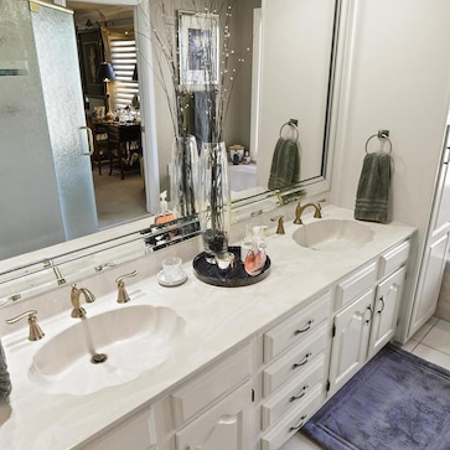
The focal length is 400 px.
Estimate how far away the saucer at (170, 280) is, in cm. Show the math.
Endpoints: (156, 277), (188, 279)
True size ≈ 12.2 cm
Size in pixels = sqrt((188 - 156)^2 + (279 - 277)^2) = 32 px
Depth = focal length * true size / size in pixels = 400 * 12.2 / 32 = 152.5 cm
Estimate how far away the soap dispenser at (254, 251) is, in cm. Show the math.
Endpoints: (253, 226), (256, 275)
True size ≈ 19.8 cm
Size in pixels = sqrt((256 - 253)^2 + (275 - 226)^2) = 49 px
Depth = focal length * true size / size in pixels = 400 * 19.8 / 49 = 161.6 cm
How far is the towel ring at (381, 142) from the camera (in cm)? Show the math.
Endpoints: (364, 144), (392, 144)
True size ≈ 15.3 cm
Size in pixels = 392 - 364 = 28 px
Depth = focal length * true size / size in pixels = 400 * 15.3 / 28 = 218.6 cm
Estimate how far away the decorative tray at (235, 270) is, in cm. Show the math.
Endpoints: (192, 266), (271, 266)
True size ≈ 31.3 cm
Size in pixels = 271 - 192 = 79 px
Depth = focal length * true size / size in pixels = 400 * 31.3 / 79 = 158.5 cm
